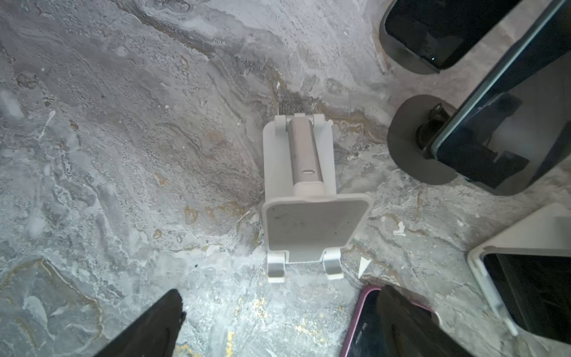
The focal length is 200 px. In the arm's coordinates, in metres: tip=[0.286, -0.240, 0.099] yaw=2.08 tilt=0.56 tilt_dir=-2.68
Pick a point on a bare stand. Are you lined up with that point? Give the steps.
Bare stand: pixel (298, 198)
Where the gripper would land: (274, 256)
Offset right in the picture ≈ 0.011 m
Offset up in the picture ≈ 0.045 m
Picture right, in the arm's axes = (cos(yaw), sin(yaw)) = (cos(2.08), sin(2.08)) = (-0.487, 0.873)
Picture up, in the arm's axes = (-sin(yaw), cos(yaw)) = (-0.873, -0.487)
Move = offset right × picture right + offset up × picture up = 0.011 × (-0.487, 0.873) + 0.045 × (-0.873, -0.487) = (-0.045, -0.012) m
Goal = tip + move = (0.286, -0.240) + (-0.045, -0.012) = (0.241, -0.252) m
Length of the move = √((-0.045)² + (-0.012)²) = 0.047 m
Lined up (within 0.02 m)? 0.047 ≥ 0.02, so no
